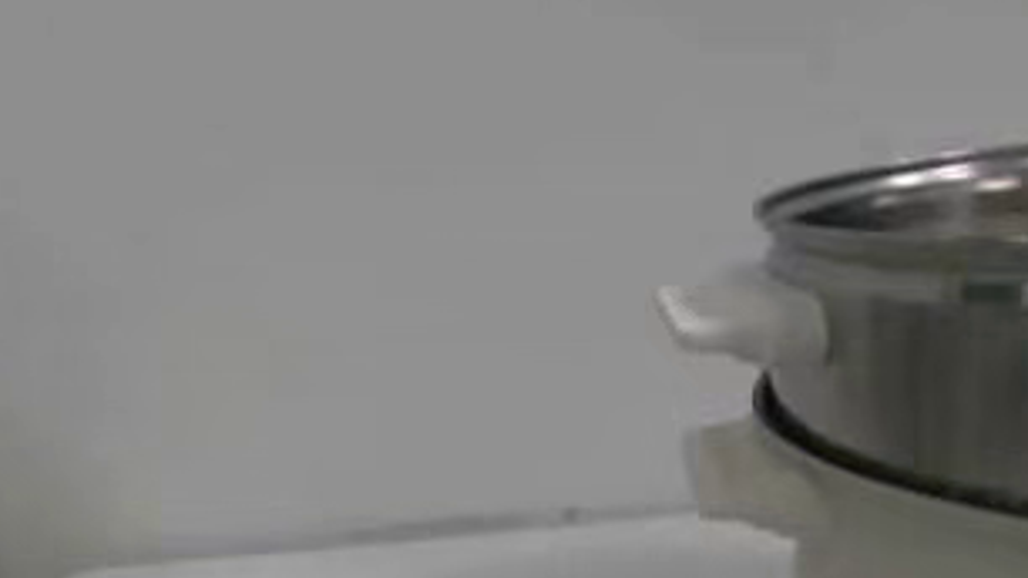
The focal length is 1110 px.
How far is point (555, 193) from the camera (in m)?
0.665
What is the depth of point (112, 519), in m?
0.755
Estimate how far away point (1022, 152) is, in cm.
47.1
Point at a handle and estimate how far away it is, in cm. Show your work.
Position in the image: (754, 317)
Edge pixels: (668, 323), (822, 311)
Apparent size = √((822 - 668)² + (323 - 311)²) = 154 px
Actual size ≈ 4.7 cm
Distance = focal length · actual size / apparent size = 1110 · 4.7 / 154 = 33.9 cm
